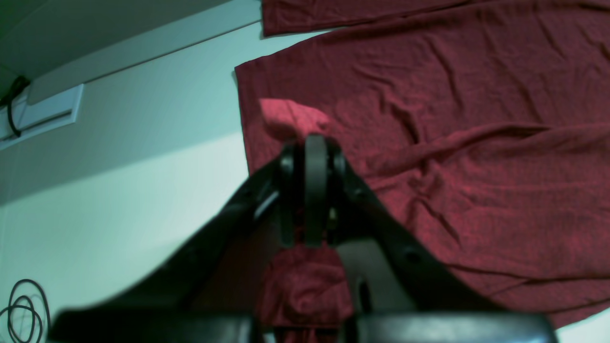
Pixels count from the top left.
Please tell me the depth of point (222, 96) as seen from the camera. 32.9 cm
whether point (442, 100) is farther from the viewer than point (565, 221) yes
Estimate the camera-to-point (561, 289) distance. 19.1 cm
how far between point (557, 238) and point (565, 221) 1.6 cm
